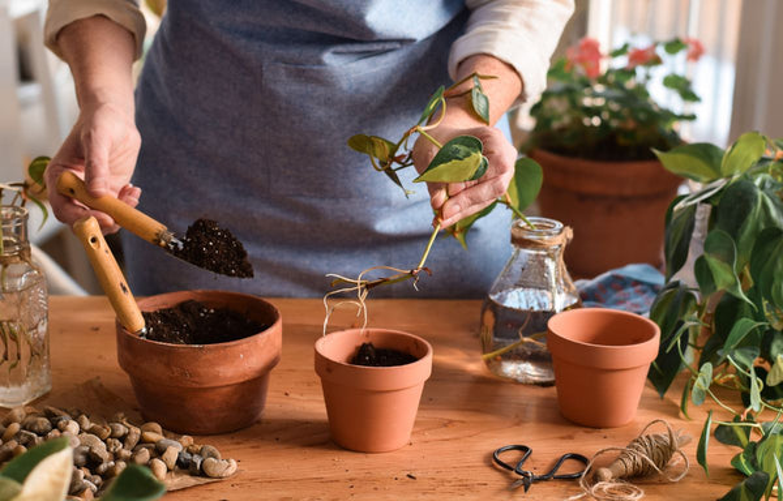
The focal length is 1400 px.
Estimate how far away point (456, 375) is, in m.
1.43
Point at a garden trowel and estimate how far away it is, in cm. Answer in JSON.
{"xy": [110, 275], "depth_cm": 126.1}
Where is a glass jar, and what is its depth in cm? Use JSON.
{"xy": [527, 303], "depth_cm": 143.1}
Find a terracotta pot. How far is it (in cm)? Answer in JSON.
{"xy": [204, 368], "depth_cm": 125.0}
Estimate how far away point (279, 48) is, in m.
1.61
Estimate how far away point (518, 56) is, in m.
1.50
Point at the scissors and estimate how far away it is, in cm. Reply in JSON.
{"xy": [530, 474], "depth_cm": 120.6}
